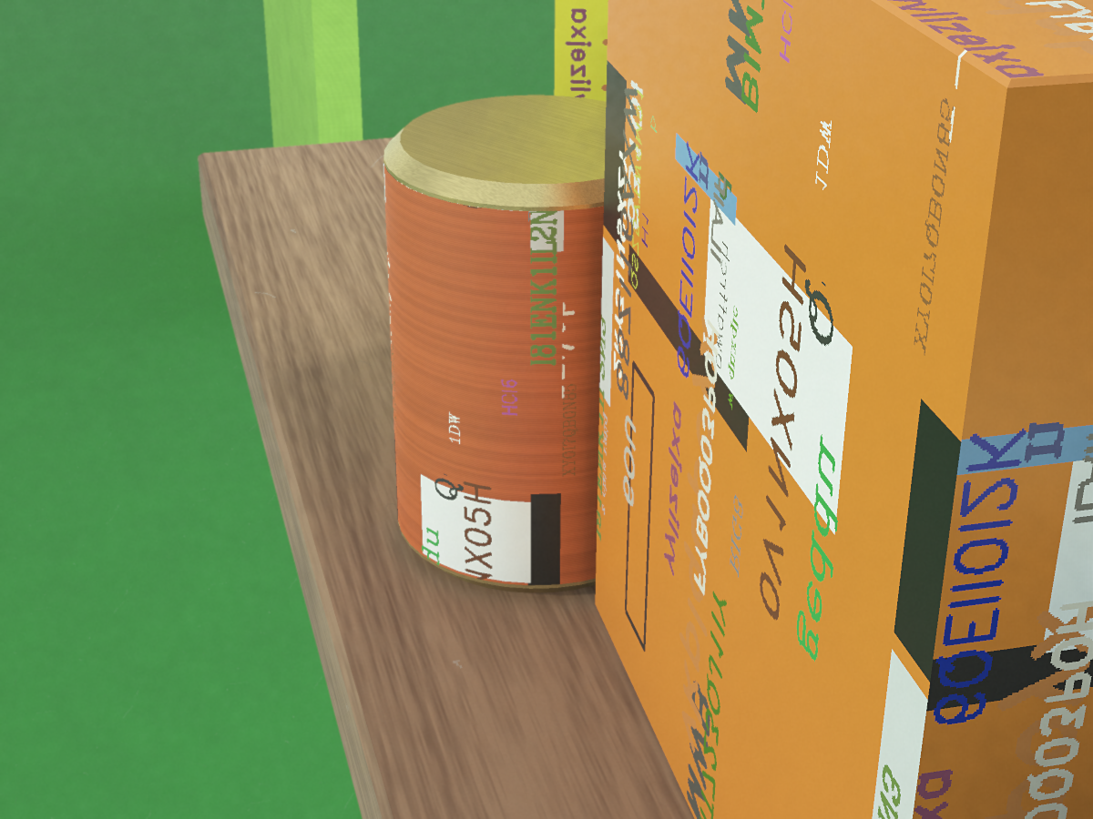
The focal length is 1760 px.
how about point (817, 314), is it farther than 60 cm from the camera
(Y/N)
N

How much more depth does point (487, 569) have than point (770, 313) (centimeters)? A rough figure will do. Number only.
15

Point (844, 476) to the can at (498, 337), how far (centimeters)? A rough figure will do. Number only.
16

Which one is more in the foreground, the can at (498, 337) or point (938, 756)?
point (938, 756)

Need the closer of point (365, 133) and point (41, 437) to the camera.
point (41, 437)

